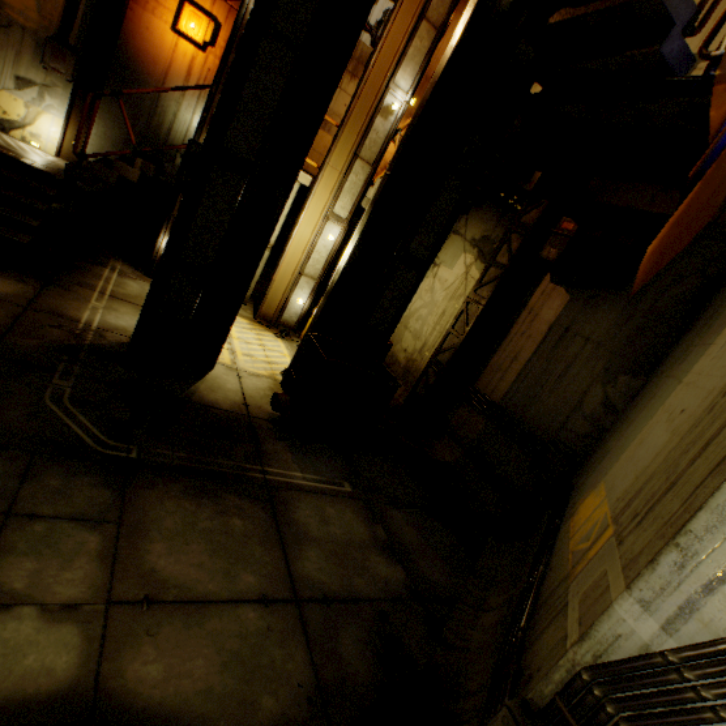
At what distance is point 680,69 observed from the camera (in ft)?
14.7

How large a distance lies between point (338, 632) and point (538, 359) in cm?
543

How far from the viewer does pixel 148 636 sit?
112 inches

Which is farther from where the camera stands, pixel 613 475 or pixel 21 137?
pixel 21 137

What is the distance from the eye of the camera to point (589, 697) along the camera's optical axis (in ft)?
7.25

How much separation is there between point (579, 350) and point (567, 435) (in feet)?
4.51

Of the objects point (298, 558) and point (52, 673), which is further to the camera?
point (298, 558)

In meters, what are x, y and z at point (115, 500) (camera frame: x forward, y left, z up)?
(3.71, 2.20, -1.23)

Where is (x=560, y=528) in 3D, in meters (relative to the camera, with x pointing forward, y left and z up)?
(4.56, -2.19, -1.83)

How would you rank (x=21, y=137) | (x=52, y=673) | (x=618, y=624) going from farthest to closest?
(x=21, y=137) → (x=52, y=673) → (x=618, y=624)

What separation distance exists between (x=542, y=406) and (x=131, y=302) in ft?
24.5

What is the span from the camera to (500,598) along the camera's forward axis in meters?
4.74

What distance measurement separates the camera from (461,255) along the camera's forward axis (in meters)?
9.77

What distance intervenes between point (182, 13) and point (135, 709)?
1228cm

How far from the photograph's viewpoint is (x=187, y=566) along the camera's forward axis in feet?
11.4

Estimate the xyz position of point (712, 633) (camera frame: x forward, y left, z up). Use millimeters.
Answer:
(1929, -1652, -1280)

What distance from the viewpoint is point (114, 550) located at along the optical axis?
3.29 metres

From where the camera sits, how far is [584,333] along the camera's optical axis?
668 centimetres

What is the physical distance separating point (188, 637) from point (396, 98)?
10.5 m

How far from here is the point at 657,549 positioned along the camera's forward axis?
2.25m

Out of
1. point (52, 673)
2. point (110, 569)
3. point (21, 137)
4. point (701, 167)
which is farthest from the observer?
point (21, 137)

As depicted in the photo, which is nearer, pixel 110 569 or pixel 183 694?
pixel 183 694

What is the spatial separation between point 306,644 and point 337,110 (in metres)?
12.3
